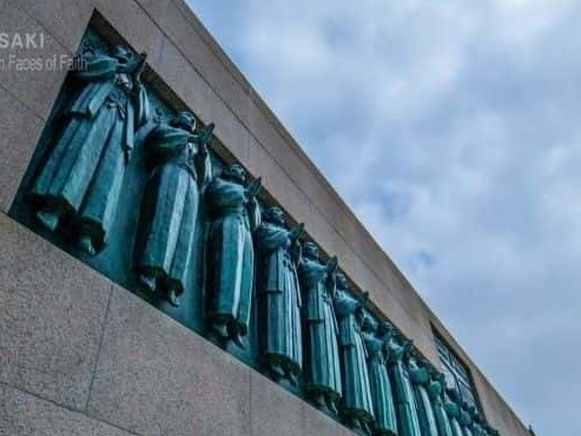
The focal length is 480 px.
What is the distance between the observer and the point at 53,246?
2.80 meters

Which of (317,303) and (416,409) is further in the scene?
(416,409)

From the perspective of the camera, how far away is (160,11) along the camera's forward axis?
5378 millimetres

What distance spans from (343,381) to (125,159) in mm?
3593

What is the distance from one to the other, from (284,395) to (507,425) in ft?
42.6

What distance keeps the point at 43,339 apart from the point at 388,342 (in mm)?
5539

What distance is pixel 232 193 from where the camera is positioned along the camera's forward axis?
462 cm

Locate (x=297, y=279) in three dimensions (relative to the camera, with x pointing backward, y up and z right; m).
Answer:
(-5.54, -0.72, 0.07)

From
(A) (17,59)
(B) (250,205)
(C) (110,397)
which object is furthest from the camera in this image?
(B) (250,205)

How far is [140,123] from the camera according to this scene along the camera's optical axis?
3.92 metres

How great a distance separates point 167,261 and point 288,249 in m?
2.26

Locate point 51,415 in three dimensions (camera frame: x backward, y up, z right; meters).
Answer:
(-2.28, -0.98, -1.19)

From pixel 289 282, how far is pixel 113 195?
2320mm

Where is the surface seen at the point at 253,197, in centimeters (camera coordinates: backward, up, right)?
(-519, 22, -40)

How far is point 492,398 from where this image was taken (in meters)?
14.5

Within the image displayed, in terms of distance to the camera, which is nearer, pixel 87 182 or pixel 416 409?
pixel 87 182

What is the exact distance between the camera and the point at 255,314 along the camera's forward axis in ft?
15.5

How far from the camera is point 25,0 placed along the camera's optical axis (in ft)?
11.4

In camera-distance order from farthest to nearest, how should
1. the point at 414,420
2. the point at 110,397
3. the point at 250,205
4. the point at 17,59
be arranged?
the point at 414,420 > the point at 250,205 > the point at 17,59 > the point at 110,397

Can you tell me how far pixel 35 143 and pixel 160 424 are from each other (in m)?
1.96

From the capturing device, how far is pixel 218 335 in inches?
154

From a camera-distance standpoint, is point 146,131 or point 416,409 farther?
point 416,409

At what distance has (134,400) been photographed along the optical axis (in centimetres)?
279
